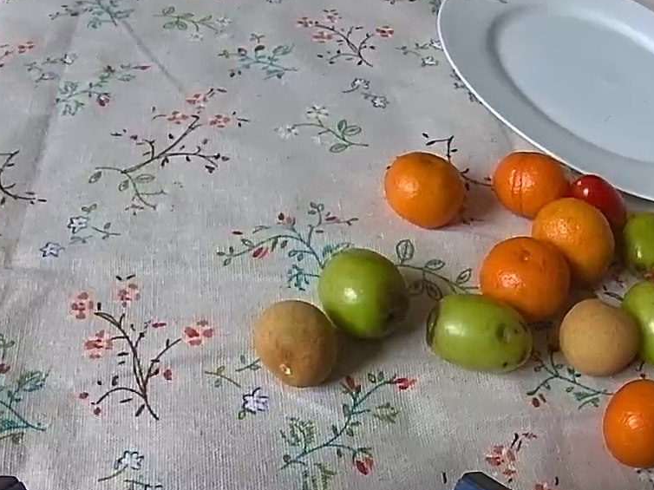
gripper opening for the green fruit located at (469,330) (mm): 25
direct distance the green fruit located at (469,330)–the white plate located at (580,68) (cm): 22
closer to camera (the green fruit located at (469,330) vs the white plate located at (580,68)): green fruit
